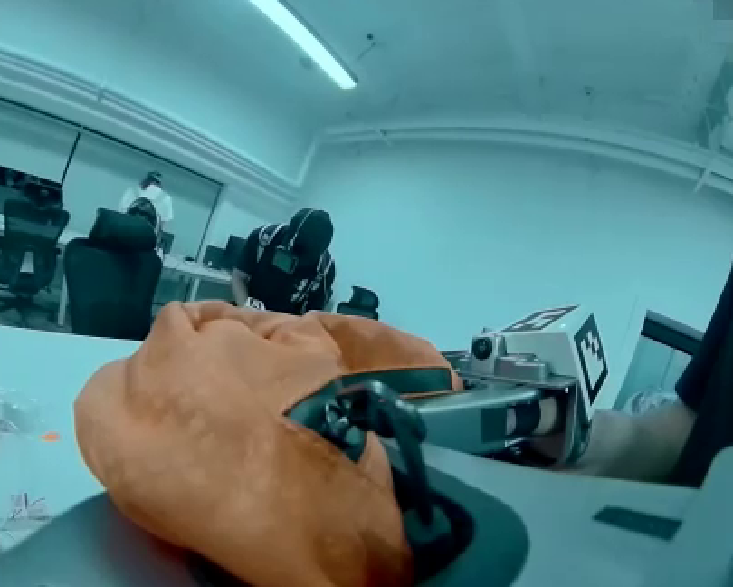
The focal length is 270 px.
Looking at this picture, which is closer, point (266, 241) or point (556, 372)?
point (556, 372)

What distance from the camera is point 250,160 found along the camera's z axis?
2.672 meters

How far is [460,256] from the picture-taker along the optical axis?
2.245 metres

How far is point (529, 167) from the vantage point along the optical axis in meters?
2.080

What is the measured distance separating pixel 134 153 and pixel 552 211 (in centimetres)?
411.4

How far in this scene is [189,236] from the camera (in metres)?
2.936

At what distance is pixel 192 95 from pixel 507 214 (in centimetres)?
320.0

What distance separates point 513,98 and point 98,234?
3.163 m

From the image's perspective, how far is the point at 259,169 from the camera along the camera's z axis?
2858mm

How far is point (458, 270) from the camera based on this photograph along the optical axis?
7.317ft

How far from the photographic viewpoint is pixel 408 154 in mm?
2687

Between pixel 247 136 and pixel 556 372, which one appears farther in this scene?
pixel 247 136

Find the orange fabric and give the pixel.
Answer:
[243,444]

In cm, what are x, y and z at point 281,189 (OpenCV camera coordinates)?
(-107.6, -134.2, 328.8)

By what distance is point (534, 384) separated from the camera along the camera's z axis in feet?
0.474

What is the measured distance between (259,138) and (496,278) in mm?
2882

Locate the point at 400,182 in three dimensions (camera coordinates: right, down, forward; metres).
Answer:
(0.354, -1.127, 2.663)

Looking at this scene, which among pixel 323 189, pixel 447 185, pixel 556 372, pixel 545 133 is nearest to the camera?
pixel 556 372
